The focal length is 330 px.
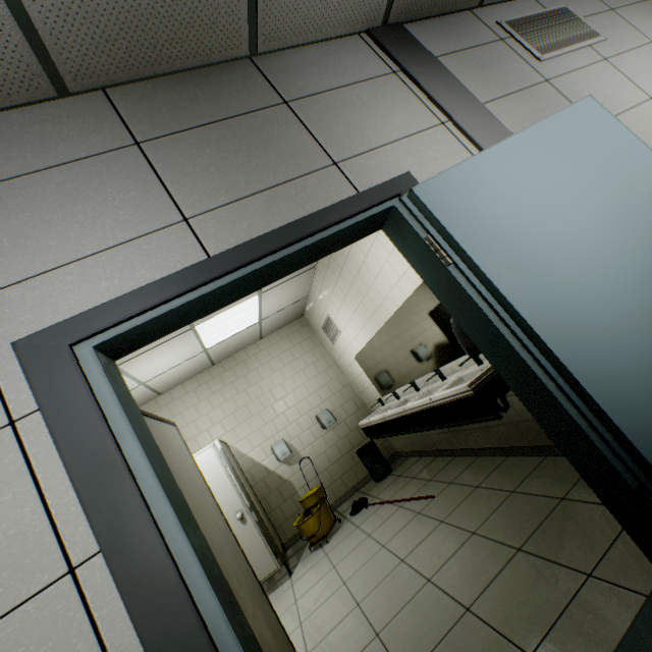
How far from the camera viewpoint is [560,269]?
1.53m

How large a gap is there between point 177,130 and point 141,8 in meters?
0.48

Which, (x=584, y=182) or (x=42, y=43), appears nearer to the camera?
(x=42, y=43)

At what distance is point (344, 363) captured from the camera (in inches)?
240

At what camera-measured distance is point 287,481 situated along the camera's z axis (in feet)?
18.5

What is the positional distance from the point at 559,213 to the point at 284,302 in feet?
14.0

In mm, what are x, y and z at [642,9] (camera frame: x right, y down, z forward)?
(3068, -3068, 3162)

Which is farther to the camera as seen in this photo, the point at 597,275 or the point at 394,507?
the point at 394,507

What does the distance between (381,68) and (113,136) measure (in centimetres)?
164

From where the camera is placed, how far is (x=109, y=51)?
1.50 meters

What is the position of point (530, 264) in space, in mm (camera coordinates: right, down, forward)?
(955, -288, 1523)

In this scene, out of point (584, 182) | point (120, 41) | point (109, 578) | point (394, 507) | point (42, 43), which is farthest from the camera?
point (394, 507)

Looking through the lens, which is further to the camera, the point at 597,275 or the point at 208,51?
the point at 208,51

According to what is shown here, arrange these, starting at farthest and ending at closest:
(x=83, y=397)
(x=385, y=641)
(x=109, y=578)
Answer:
(x=385, y=641)
(x=83, y=397)
(x=109, y=578)

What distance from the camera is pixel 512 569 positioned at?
199 centimetres

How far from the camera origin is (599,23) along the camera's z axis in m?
2.88

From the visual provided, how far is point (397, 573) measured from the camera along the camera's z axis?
272cm

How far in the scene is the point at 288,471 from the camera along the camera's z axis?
569cm

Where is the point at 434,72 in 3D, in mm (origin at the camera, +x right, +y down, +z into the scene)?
(703, -1641, 2113)

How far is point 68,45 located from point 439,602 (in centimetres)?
361

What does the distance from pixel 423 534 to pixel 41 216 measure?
357 cm

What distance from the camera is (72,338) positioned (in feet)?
3.76

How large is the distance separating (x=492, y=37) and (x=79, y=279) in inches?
127
